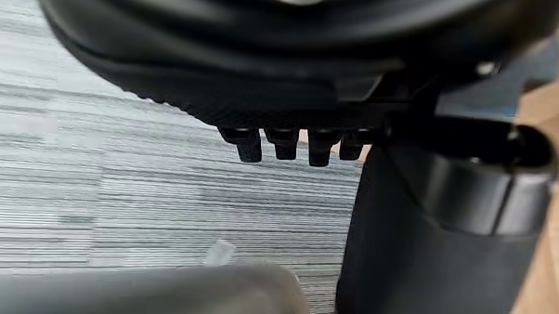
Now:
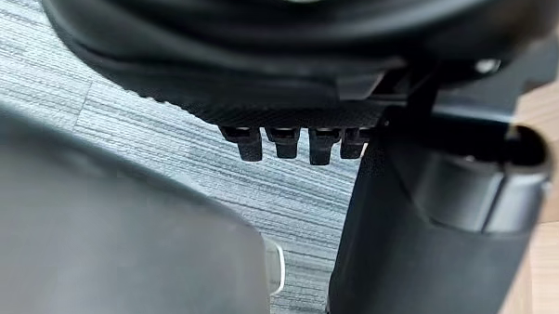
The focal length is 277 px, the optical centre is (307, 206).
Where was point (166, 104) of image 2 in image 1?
[170, 156]
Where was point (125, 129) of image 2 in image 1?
[140, 188]
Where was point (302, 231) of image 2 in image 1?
[314, 243]
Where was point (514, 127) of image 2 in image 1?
on the gripper
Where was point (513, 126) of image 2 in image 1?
on the gripper
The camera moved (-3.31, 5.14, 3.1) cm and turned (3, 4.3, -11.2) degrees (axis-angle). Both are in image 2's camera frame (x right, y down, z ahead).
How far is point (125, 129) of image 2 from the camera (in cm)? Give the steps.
Match in image 1: (140, 188)
Lens distortion: small
With the camera's turn undone = (140, 188) rotated by (-3, -4.3, 11.2) degrees = (117, 166)
Disparity in y = 166 − 129 = 37 px
Pixels from centre = 166 − 206 = -40 px
Depth = (focal length × move down − pixels from centre × move ahead) / disparity = (277 × 5.14 − (-40) × 3.1) / 37 = (1423.78 − (-124)) / 37 = 1547.78 / 37 = 41.8 cm
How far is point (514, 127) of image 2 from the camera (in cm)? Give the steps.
Match in image 1: it moves with the camera, so can't triangulate
Estimated depth ≈ 4.9 cm
